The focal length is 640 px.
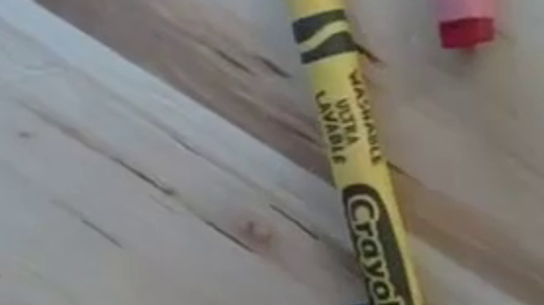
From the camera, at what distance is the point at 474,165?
0.091 meters

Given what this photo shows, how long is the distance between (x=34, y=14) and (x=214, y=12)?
0.098 ft

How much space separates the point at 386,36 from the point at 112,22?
0.140 feet

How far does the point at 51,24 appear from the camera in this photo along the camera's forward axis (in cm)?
10.9

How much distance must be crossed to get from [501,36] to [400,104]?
1.7cm

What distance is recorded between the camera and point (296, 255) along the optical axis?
10.2cm

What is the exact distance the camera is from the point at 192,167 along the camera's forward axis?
0.345 feet

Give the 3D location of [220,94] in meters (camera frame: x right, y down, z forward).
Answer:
(-0.007, -0.009, 0.102)

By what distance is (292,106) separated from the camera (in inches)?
3.87

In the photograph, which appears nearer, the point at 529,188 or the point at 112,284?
the point at 529,188

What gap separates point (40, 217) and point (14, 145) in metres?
0.013

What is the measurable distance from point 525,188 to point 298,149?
35 mm

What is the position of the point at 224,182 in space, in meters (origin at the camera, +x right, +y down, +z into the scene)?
(-0.007, 0.005, 0.104)

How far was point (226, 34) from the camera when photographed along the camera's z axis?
100 mm

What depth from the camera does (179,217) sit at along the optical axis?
0.352 ft

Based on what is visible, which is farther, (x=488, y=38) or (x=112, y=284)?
(x=112, y=284)

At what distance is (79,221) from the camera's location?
0.113 metres

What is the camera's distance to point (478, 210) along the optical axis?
0.300 feet

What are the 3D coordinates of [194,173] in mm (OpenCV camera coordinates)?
(-12, 3, 105)
